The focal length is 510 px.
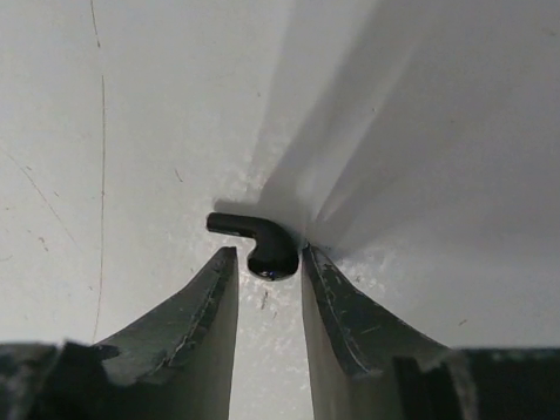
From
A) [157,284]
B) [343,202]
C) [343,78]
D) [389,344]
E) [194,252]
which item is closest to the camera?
[389,344]

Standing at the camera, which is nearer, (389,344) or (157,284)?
(389,344)

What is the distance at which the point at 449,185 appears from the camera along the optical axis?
118 mm

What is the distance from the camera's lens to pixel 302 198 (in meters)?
0.139

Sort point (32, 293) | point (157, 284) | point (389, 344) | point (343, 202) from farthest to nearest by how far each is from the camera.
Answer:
point (32, 293) → point (157, 284) → point (343, 202) → point (389, 344)

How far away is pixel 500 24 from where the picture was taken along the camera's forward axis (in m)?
0.094

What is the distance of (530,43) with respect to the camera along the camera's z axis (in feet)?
0.307

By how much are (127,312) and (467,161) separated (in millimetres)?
161

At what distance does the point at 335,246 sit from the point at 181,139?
5.4 cm

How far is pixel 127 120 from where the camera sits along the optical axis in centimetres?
14.9

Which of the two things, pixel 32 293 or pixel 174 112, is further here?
pixel 32 293

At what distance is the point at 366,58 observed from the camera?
108 millimetres

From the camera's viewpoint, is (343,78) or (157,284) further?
(157,284)

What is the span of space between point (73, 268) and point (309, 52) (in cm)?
15.3

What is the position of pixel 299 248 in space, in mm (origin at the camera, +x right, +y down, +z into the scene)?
(6, 11, 151)

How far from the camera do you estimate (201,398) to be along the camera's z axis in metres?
0.076

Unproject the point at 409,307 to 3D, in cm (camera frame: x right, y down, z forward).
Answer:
(3.7, 2.8, 14.7)

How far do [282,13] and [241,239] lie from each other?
7.3 cm

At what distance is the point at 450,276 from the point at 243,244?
0.062 meters

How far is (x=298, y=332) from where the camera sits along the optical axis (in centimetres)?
17.6

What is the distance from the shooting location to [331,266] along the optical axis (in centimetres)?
12.3

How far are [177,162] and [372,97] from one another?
65 millimetres

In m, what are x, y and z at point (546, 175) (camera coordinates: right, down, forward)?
(0.057, -0.007, 0.107)
